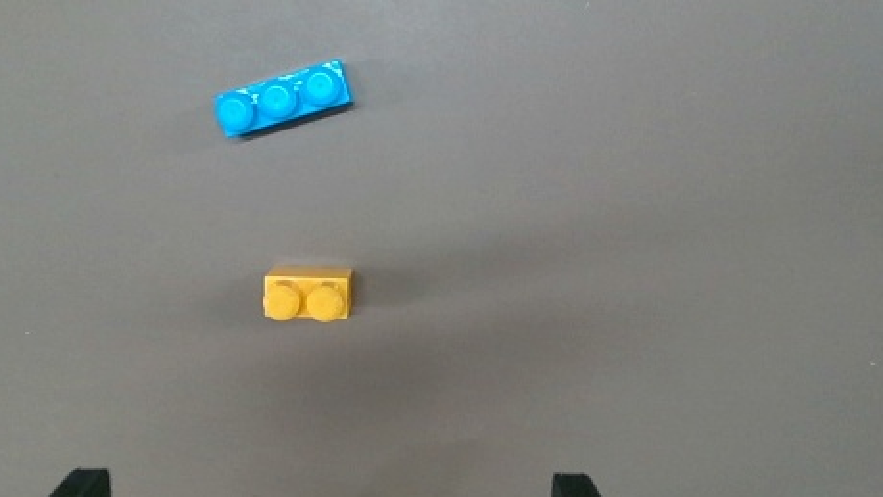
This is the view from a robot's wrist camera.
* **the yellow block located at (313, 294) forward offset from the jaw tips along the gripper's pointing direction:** 14.8in.
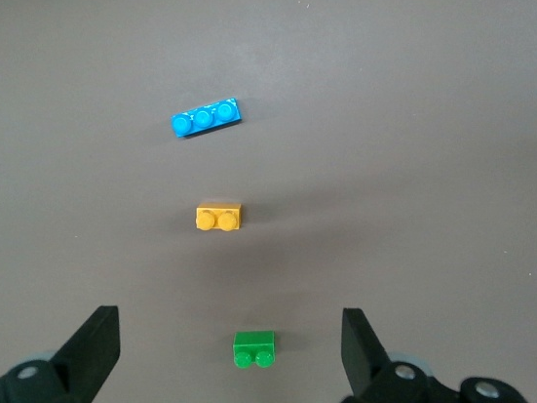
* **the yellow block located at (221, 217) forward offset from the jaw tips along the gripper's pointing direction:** 14.8in.
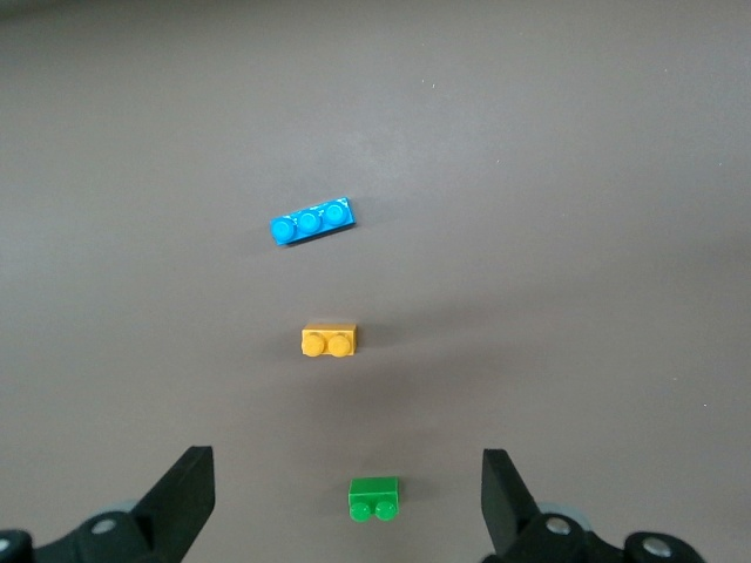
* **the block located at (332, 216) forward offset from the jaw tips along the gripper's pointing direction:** 14.6in.
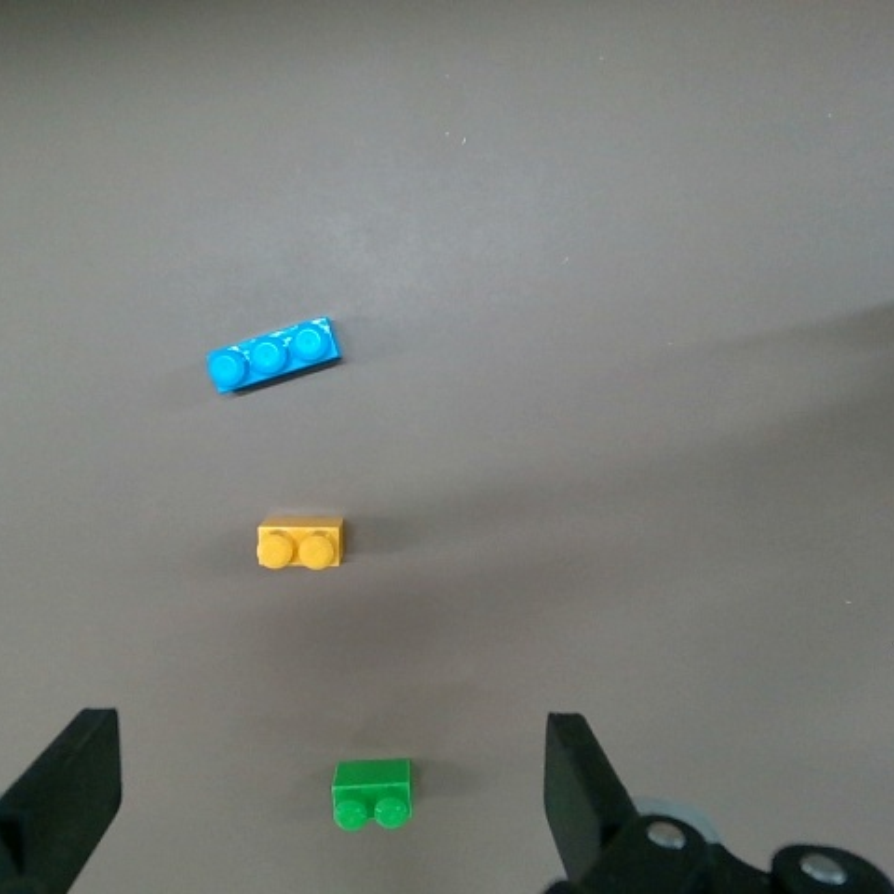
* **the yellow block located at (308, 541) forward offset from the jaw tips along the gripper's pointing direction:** 14.9in.
